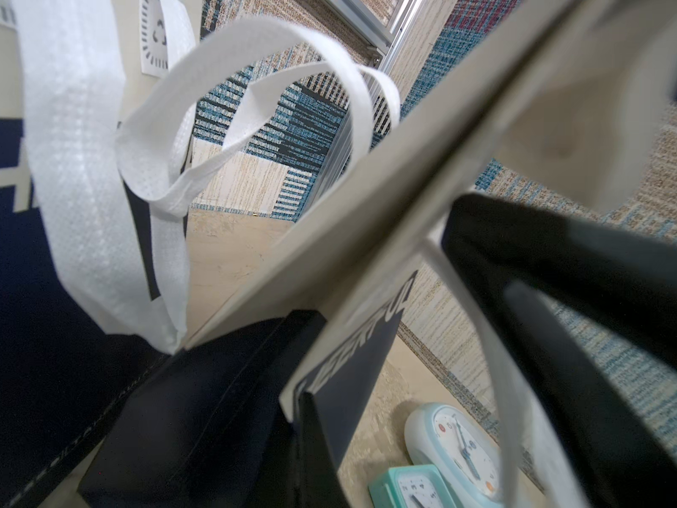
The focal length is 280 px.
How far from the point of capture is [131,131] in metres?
0.081

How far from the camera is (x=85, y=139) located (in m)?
0.068

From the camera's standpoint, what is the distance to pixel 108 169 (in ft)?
0.251

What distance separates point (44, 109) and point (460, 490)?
35.5 centimetres

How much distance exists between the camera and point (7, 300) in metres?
0.078

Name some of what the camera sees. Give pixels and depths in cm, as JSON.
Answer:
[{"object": "square clock", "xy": [408, 488], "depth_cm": 24.5}]

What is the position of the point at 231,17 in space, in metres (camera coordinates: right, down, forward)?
(-0.154, -0.315, 0.379)

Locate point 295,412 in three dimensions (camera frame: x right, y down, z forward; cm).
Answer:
(-1.3, 4.3, 8.2)

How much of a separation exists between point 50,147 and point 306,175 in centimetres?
59.9

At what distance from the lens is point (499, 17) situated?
47.7 centimetres

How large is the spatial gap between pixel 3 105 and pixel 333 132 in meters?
0.602

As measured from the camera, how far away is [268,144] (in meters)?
0.535

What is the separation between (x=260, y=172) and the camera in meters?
0.558

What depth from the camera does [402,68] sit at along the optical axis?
0.580 meters

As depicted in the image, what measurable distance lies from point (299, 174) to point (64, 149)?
0.582 meters

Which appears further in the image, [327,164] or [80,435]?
[327,164]

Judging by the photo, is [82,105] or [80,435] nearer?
[82,105]

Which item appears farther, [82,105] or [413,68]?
[413,68]
